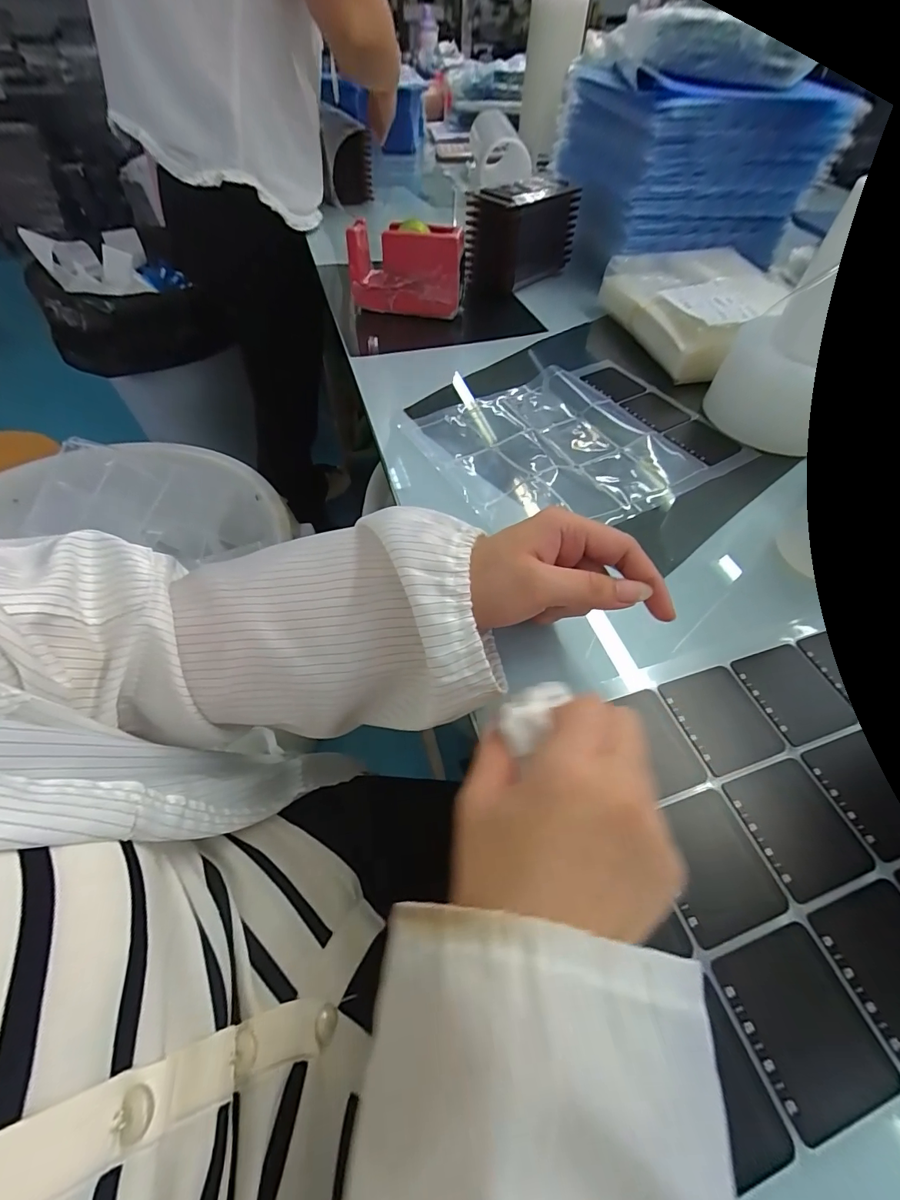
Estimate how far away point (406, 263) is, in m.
0.51
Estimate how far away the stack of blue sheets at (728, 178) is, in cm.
60.6
